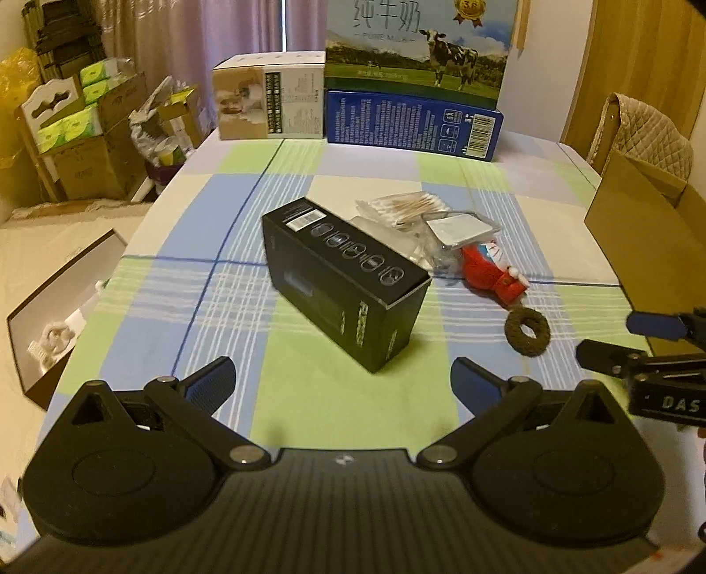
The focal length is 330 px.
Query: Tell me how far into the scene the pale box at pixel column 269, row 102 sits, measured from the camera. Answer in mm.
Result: about 459 millimeters
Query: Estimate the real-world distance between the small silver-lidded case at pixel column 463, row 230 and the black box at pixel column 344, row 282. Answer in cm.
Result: about 17 centimeters
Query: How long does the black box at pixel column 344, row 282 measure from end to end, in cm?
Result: about 14 centimeters
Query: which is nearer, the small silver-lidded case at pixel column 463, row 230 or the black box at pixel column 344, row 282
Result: the black box
